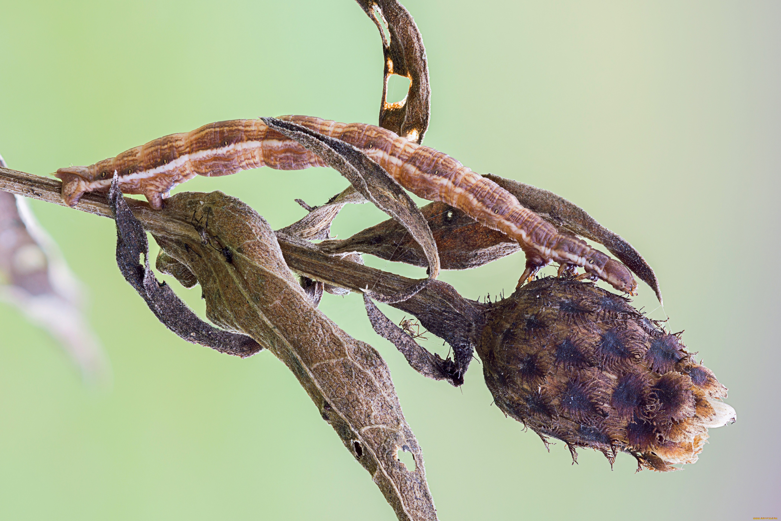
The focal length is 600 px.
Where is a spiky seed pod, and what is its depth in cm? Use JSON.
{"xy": [599, 374], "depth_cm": 3.4}
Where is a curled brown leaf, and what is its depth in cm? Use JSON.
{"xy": [446, 233], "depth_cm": 4.6}
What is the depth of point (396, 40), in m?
0.048
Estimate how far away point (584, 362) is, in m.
0.035
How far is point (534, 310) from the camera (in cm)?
3.7
